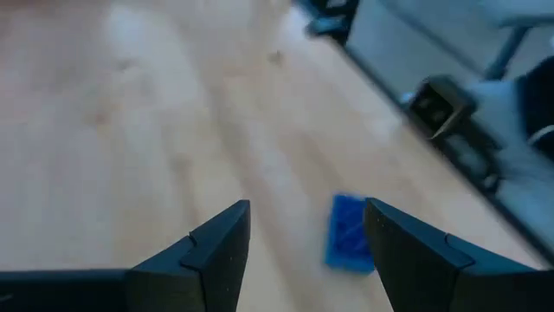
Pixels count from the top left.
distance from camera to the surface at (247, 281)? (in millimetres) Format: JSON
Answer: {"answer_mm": 183}
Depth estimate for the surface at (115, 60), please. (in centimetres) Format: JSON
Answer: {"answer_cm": 31.4}
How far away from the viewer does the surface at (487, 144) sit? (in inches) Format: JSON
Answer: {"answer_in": 9.3}
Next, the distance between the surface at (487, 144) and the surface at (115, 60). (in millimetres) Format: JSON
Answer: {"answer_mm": 384}
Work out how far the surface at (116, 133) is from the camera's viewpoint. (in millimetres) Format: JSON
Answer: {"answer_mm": 250}
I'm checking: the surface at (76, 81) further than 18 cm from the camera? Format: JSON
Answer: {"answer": true}
